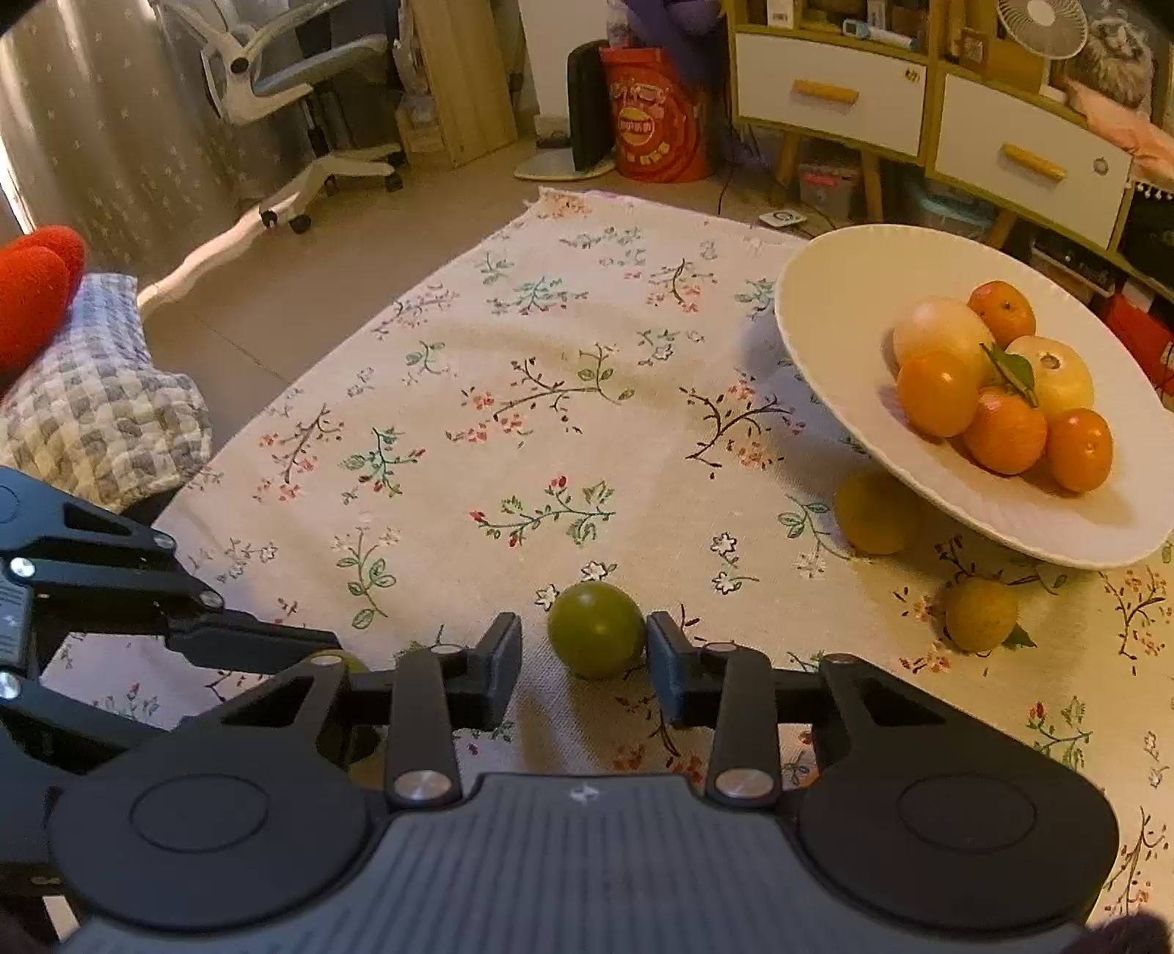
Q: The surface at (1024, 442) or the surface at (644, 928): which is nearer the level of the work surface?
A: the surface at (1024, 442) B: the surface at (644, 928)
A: A
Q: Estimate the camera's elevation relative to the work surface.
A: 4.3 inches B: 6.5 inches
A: B
